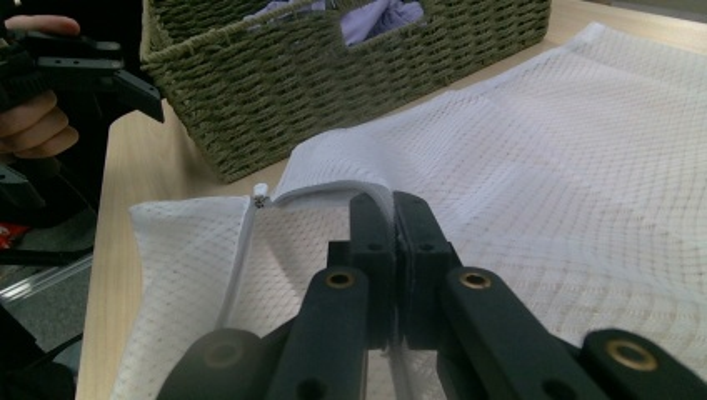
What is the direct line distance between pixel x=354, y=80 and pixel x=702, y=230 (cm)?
26.4 centimetres.
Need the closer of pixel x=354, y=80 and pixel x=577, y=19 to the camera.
Pixel x=354, y=80.
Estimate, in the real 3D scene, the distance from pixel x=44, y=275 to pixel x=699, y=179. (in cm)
173.1 centimetres.
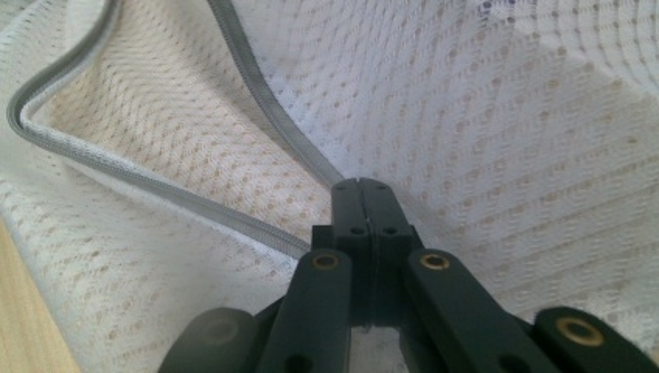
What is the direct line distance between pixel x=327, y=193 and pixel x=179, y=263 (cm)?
5.5 centimetres.
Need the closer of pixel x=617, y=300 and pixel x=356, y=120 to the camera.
Pixel x=617, y=300.
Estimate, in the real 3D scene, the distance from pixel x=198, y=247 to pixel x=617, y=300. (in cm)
12.7 centimetres.
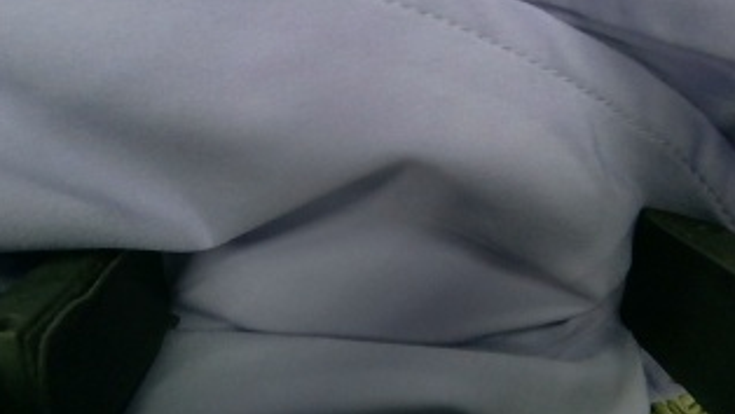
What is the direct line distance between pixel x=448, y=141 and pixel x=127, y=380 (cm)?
5.9 centimetres.
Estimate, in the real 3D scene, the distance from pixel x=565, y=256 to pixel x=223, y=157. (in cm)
5.5 centimetres.
